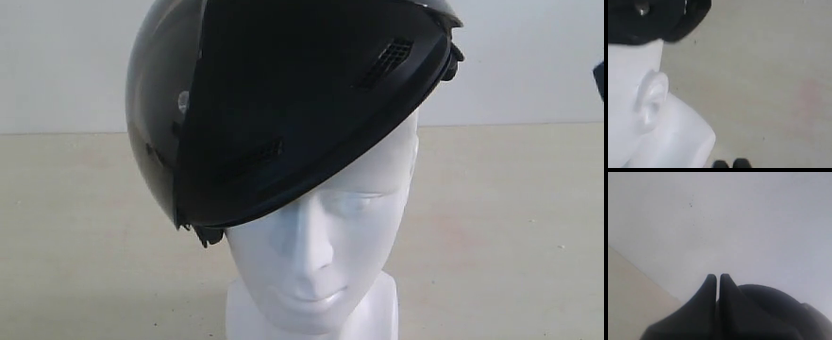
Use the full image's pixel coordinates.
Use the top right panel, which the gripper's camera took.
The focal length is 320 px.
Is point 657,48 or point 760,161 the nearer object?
point 657,48

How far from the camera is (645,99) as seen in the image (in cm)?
23.3

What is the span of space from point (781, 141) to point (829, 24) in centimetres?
22.8

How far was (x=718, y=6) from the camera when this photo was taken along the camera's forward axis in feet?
1.966

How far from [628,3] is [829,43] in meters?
0.438

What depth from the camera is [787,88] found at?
1.653ft

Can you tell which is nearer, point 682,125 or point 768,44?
point 682,125

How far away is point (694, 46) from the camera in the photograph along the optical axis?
1.842ft

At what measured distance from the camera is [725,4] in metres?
0.599

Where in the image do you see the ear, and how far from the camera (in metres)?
[652,96], 0.241 metres

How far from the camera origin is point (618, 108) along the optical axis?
218mm

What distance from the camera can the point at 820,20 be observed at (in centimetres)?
55.9

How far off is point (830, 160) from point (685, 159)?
0.200 meters

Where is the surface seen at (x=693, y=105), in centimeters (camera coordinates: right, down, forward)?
(-4.2, 3.3, 50.8)

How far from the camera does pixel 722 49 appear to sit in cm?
55.3

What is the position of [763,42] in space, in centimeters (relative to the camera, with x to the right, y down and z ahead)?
(7.5, -7.1, 55.0)

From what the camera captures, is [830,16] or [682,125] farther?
[830,16]

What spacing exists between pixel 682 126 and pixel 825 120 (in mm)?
212
